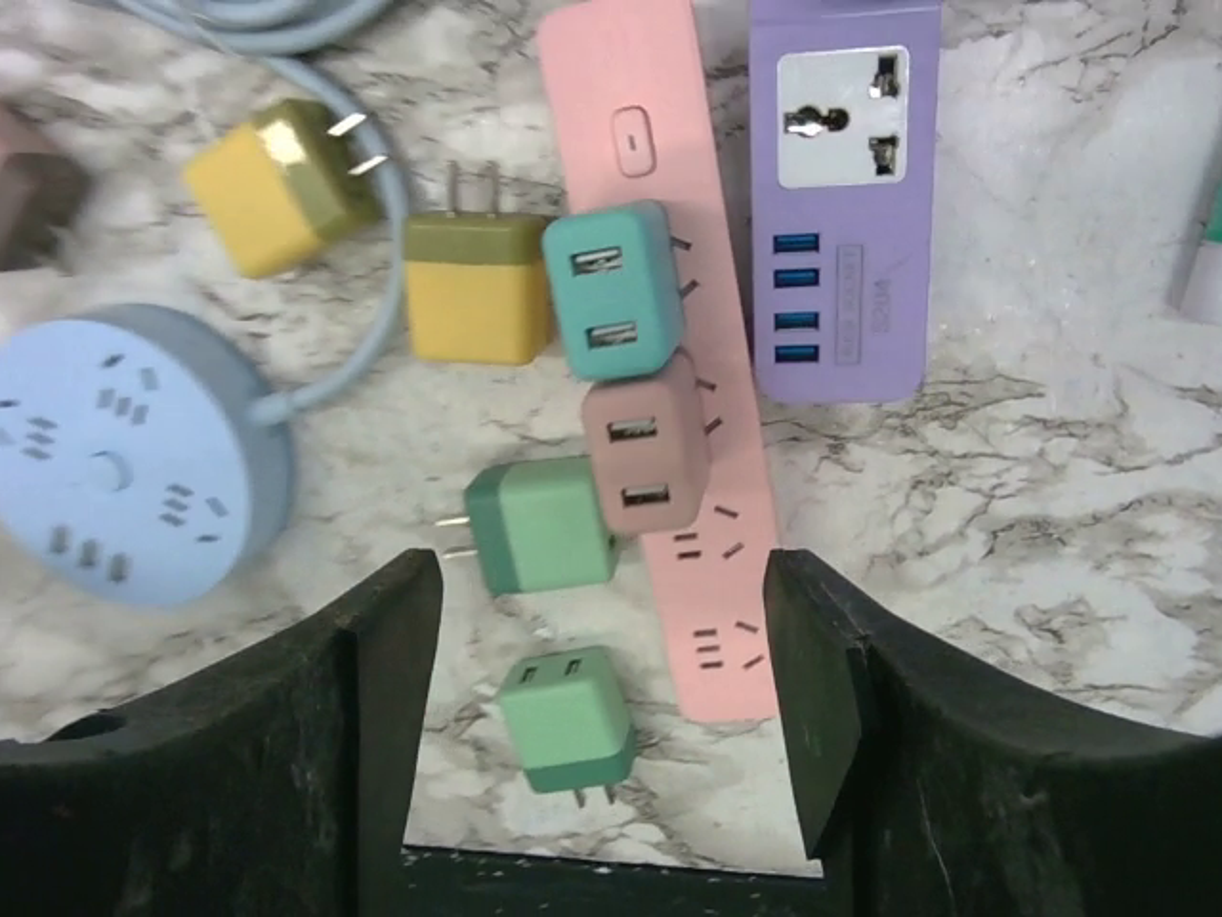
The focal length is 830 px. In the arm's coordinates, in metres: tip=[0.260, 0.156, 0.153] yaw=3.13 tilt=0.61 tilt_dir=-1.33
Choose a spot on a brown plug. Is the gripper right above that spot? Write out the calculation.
Brown plug: pixel (644, 455)
Spot straight below the gripper: (658, 463)
Error right in the picture ≈ -0.003 m
Error up in the picture ≈ 0.002 m
Picture right, in the arm's axes = (cos(yaw), sin(yaw)) = (cos(3.13), sin(3.13)) = (-1.000, 0.012)
Picture up, in the arm's axes = (-sin(yaw), cos(yaw)) = (-0.012, -1.000)
Move = error right · picture right + error up · picture up = -0.003 · (-1.000, 0.012) + 0.002 · (-0.012, -1.000) = (0.003, -0.002) m
Goal = tip + move = (0.260, 0.156) + (0.003, -0.002) = (0.263, 0.154) m
Distance to move = √(0.003² + (-0.002)²) = 0.004 m
Lined up (within 0.02 m)? 0.004 < 0.02, so yes
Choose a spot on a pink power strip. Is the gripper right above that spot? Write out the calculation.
Pink power strip: pixel (640, 96)
Spot straight below the gripper: (658, 463)
Error right in the picture ≈ -0.010 m
Error up in the picture ≈ 0.092 m
Picture right, in the arm's axes = (cos(yaw), sin(yaw)) = (cos(3.13), sin(3.13)) = (-1.000, 0.012)
Picture up, in the arm's axes = (-sin(yaw), cos(yaw)) = (-0.012, -1.000)
Move = error right · picture right + error up · picture up = -0.010 · (-1.000, 0.012) + 0.092 · (-0.012, -1.000) = (0.009, -0.092) m
Goal = tip + move = (0.260, 0.156) + (0.009, -0.092) = (0.269, 0.064) m
Distance to move = √(0.009² + (-0.092)²) = 0.092 m
Lined up (within 0.02 m)? 0.092 ≥ 0.02, so no
